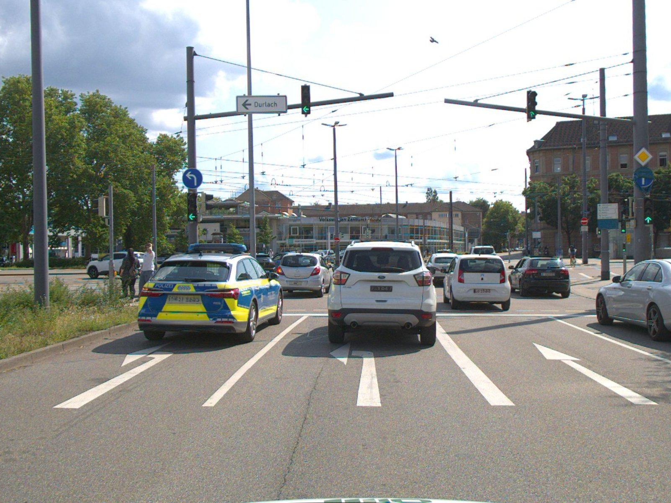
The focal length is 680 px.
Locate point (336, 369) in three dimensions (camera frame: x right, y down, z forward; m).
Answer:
(0.01, 1.47, 8.83)

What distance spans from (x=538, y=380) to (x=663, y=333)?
507cm

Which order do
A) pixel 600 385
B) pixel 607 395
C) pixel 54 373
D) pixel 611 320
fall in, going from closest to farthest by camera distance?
pixel 607 395
pixel 600 385
pixel 54 373
pixel 611 320

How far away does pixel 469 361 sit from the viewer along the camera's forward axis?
9650 millimetres

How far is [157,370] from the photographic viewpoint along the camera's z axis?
29.0 feet

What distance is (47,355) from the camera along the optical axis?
31.4 feet

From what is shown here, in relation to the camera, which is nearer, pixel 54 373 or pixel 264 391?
pixel 264 391

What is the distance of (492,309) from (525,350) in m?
8.10

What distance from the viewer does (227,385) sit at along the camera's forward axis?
7.75m

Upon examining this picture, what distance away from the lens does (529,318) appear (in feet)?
53.2

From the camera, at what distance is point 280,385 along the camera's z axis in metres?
7.75

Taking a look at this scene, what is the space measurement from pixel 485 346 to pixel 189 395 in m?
5.70

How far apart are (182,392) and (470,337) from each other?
6.56m

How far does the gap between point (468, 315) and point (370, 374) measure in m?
8.87

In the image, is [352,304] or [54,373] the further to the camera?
[352,304]

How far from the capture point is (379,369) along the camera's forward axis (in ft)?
29.7

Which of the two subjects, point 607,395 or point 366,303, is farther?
point 366,303

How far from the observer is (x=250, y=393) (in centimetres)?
724

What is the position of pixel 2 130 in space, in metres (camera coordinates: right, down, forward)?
(-35.41, -12.33, 72.35)

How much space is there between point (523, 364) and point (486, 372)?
984mm

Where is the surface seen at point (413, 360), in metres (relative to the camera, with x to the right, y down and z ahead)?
(1.11, 1.48, 9.63)

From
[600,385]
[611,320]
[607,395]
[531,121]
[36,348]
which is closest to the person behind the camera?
[607,395]

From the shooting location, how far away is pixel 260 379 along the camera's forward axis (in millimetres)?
8204
